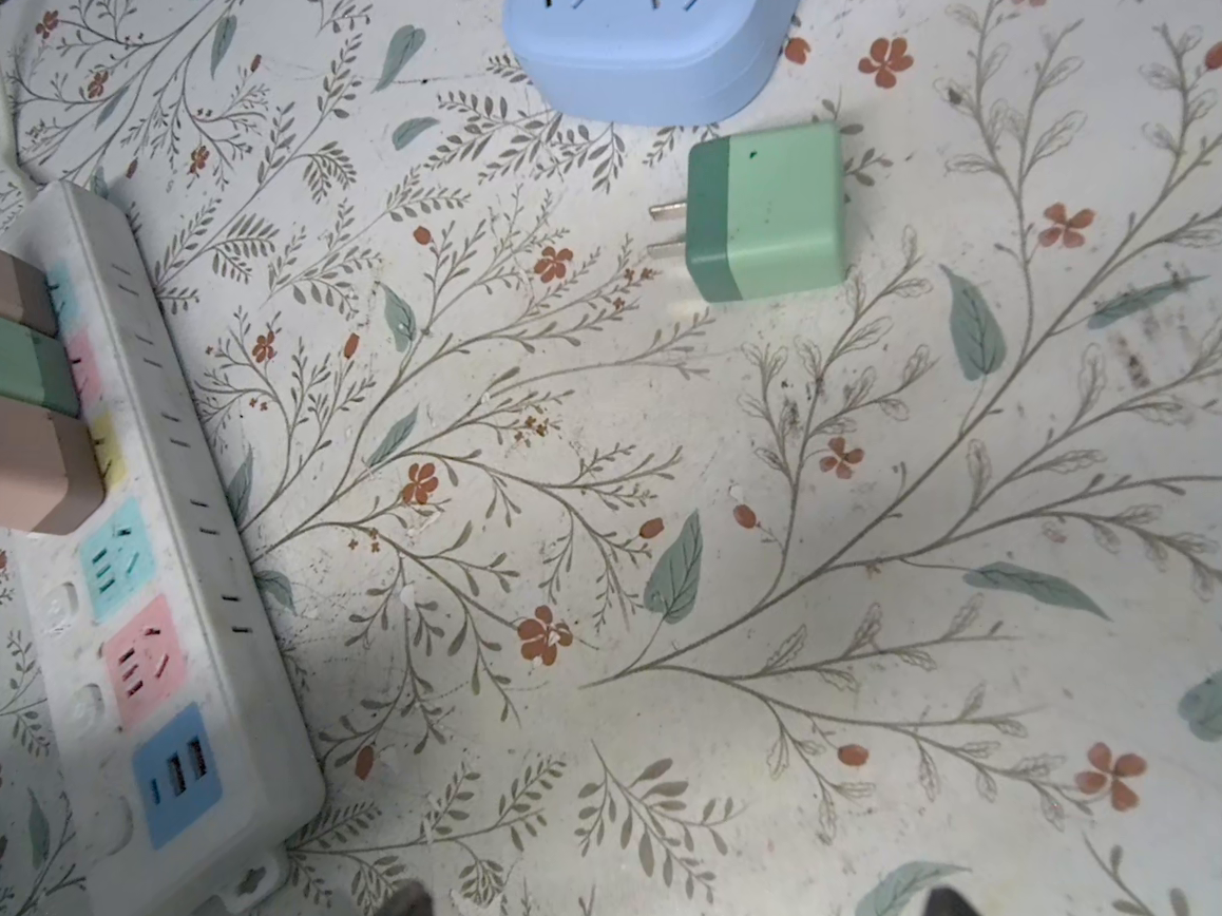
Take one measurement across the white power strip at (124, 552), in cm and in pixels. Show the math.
True size ≈ 8.8 cm
Edges: (21, 576), (236, 528)
Size in pixels = √((236 − 21)² + (576 − 528)²) = 220 px
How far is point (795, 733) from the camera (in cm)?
20.3
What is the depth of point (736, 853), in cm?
20.2
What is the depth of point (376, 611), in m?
0.259
